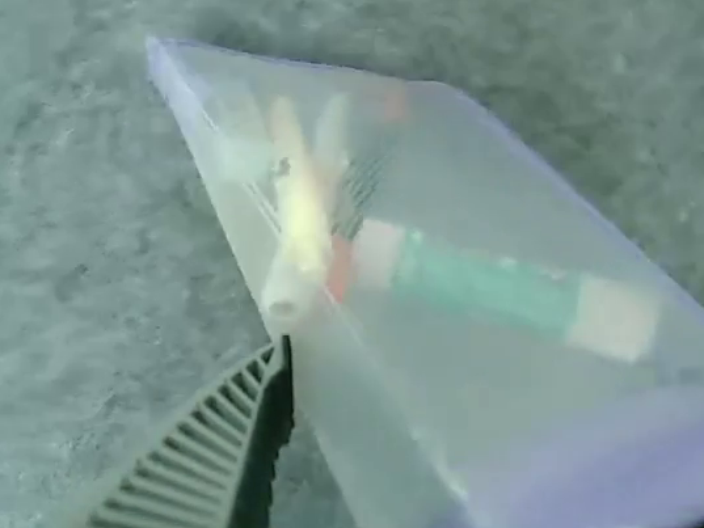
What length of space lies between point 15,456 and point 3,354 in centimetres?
4.4

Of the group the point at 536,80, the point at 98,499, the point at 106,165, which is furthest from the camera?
the point at 536,80

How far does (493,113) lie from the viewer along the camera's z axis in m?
0.266

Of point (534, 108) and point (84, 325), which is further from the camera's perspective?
point (534, 108)

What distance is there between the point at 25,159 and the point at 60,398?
99mm

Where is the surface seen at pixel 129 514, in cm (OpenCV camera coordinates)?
(-3.0, 3.4, 8.0)

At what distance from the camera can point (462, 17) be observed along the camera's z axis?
0.258 metres

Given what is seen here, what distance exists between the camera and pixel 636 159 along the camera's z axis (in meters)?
0.281

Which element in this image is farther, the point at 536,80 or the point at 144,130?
the point at 536,80

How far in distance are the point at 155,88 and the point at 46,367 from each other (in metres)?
0.124

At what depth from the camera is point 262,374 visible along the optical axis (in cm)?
11.7

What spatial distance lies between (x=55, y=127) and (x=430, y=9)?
16.2 centimetres

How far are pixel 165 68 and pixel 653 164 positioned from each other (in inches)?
8.71

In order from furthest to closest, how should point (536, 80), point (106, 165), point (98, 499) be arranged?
point (536, 80)
point (106, 165)
point (98, 499)

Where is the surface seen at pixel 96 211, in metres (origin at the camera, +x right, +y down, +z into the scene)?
(-0.105, -0.021, 0.241)

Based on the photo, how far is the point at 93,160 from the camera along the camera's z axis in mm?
239

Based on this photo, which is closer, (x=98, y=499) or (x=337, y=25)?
(x=98, y=499)

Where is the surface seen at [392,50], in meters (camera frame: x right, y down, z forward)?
(0.017, -0.092, 0.255)

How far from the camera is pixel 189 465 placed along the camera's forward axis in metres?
0.090

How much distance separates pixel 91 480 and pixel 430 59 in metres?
0.234

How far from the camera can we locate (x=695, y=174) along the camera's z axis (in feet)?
0.941

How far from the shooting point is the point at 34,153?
234 millimetres

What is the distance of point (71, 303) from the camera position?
0.801 ft
